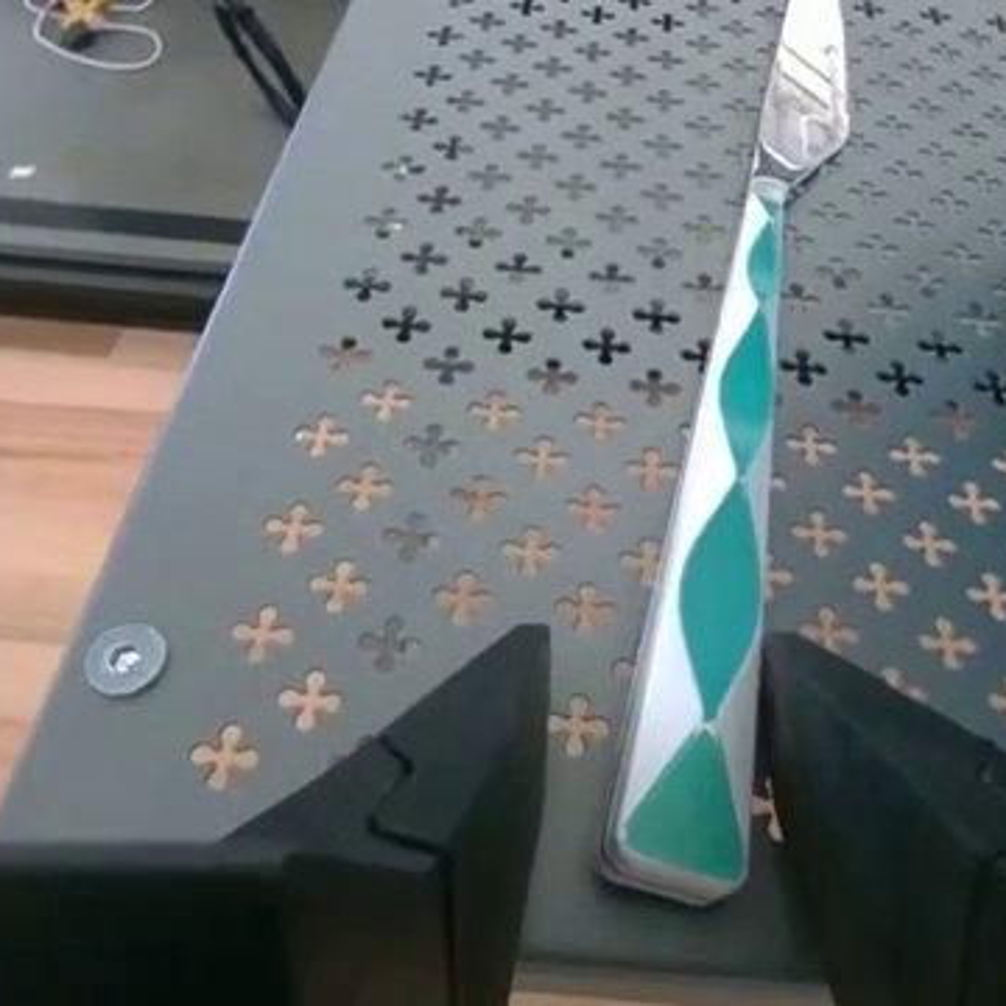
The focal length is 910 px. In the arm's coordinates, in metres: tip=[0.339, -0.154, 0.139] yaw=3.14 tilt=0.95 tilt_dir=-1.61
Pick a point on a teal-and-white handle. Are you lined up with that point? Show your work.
Teal-and-white handle: pixel (680, 814)
Going straight down, the gripper lands at: (675, 663)
Gap right in the picture ≈ 0.000 m
Gap up in the picture ≈ -0.017 m
Picture right, in the arm's axes = (cos(yaw), sin(yaw)) = (cos(3.14), sin(3.14)) = (-1.000, 0.002)
Picture up, in the arm's axes = (-sin(yaw), cos(yaw)) = (-0.002, -1.000)
Move = gap right × picture right + gap up × picture up = 0.000 × (-1.000, 0.002) + (-0.017) × (-0.002, -1.000) = (0.000, 0.017) m
Goal = tip + move = (0.339, -0.154) + (0.000, 0.017) = (0.339, -0.137) m
Length of the move = √(0.000² + 0.017²) = 0.017 m
Lined up (within 0.02 m)? 0.017 < 0.02, so yes
